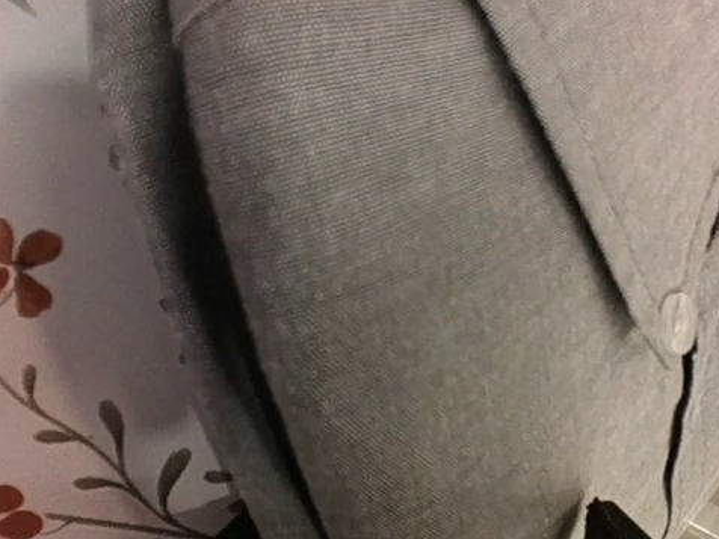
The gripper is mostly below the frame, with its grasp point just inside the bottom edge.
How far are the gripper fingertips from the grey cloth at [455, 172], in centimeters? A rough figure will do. 7 cm
